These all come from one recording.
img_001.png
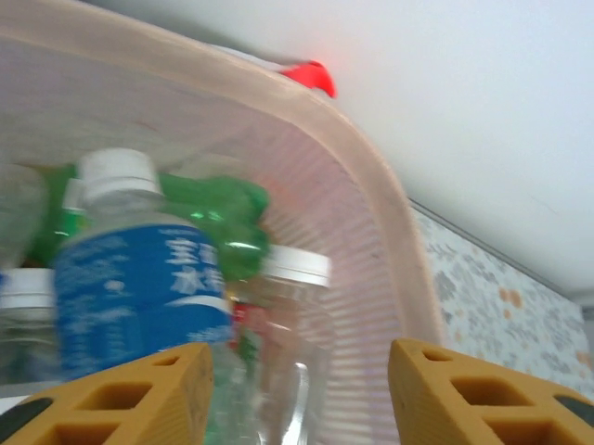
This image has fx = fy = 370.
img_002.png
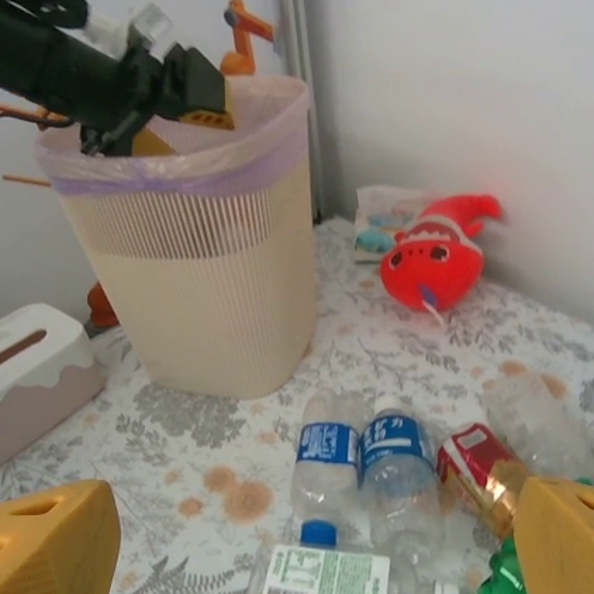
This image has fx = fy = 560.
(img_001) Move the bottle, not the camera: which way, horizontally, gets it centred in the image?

Right

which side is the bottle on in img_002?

Right

